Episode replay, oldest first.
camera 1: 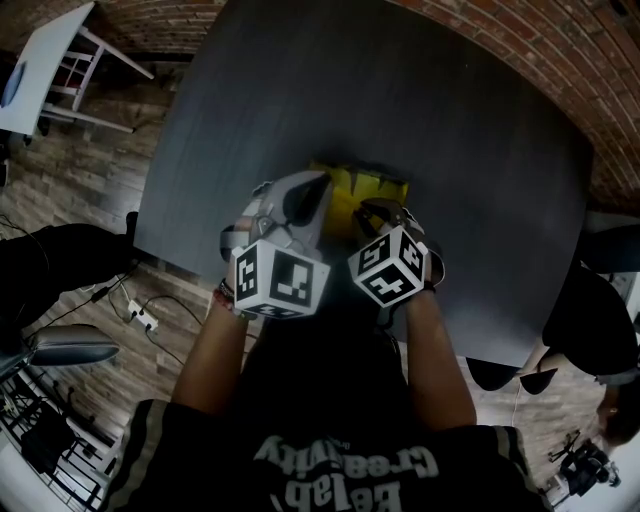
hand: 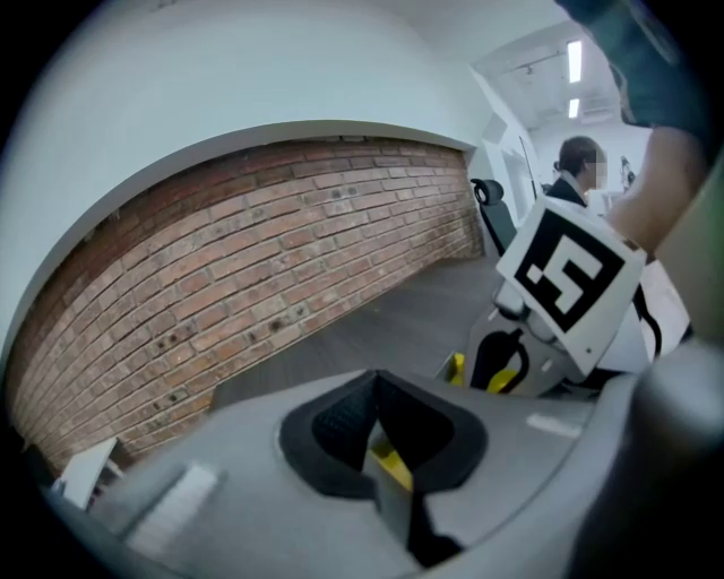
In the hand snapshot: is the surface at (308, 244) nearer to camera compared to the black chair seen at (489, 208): yep
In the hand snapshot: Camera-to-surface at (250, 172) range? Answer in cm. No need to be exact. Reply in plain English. I'd estimate 43 centimeters.
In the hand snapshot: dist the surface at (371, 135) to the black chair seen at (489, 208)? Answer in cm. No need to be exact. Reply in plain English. I'd say 66 centimeters.
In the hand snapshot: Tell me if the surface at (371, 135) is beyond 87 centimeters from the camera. nope
